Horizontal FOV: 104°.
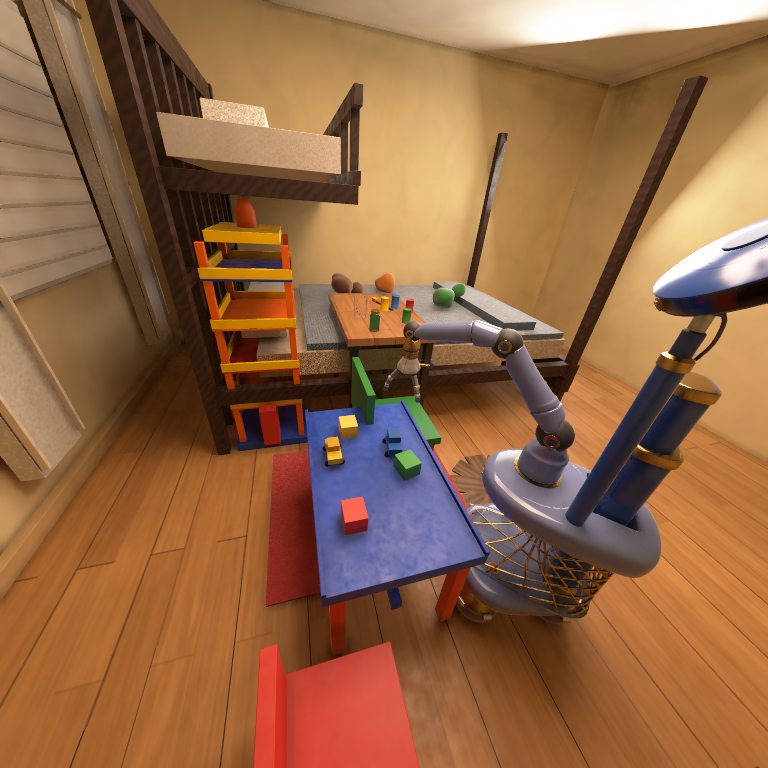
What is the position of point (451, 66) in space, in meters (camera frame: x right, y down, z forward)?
(0.611, -2.874, 2.707)

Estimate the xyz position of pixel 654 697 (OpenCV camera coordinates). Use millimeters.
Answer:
(1006, 1166, 1112)

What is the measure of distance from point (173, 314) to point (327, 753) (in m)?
3.569

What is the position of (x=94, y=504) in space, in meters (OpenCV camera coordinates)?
(-1.559, 0.649, 1.610)

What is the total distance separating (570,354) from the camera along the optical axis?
7.924 ft

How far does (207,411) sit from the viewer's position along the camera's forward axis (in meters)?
1.785

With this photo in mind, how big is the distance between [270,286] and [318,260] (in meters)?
0.964

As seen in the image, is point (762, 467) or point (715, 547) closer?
point (715, 547)

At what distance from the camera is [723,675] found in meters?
1.182

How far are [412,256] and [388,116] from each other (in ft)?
4.131

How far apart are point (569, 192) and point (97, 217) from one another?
4655 millimetres

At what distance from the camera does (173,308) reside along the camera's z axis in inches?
122.58

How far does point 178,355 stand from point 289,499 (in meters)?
2.310

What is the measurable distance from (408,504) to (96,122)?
307.8 centimetres

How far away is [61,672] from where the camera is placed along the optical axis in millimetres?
1056

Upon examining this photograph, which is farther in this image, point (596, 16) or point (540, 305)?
point (540, 305)

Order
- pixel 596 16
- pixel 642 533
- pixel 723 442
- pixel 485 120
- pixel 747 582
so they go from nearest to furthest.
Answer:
pixel 642 533 → pixel 747 582 → pixel 596 16 → pixel 723 442 → pixel 485 120

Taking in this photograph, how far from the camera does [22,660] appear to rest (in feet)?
3.527

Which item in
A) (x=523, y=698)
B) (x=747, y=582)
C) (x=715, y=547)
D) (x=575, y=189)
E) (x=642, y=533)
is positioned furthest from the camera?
(x=575, y=189)

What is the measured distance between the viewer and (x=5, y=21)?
4.781 feet

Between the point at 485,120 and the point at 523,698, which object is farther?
the point at 485,120

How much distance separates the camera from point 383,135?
283.4 centimetres

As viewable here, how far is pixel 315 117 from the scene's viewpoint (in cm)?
264.0
